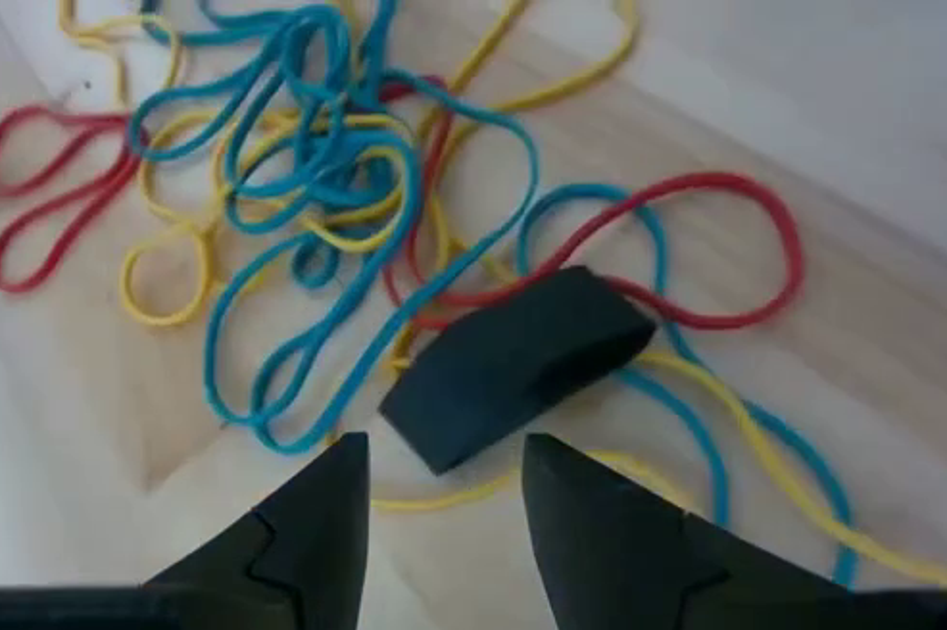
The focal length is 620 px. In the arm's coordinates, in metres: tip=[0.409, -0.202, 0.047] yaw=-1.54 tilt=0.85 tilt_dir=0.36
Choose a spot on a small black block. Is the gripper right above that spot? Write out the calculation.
Small black block: pixel (521, 362)
Going straight down, the gripper lands at: (482, 491)
Offset right in the picture ≈ 0.015 m
Offset up in the picture ≈ 0.018 m
Picture right, in the arm's axes = (cos(yaw), sin(yaw)) = (cos(-1.54), sin(-1.54)) = (0.031, -1.000)
Picture up, in the arm's axes = (-sin(yaw), cos(yaw)) = (1.000, 0.031)
Move = offset right × picture right + offset up × picture up = 0.015 × (0.031, -1.000) + 0.018 × (1.000, 0.031) = (0.018, -0.014) m
Target = tip + move = (0.409, -0.202) + (0.018, -0.014) = (0.427, -0.216) m
Distance to move = √(0.018² + (-0.014)²) = 0.023 m
Lined up (within 0.02 m)? 0.023 ≥ 0.02, so no
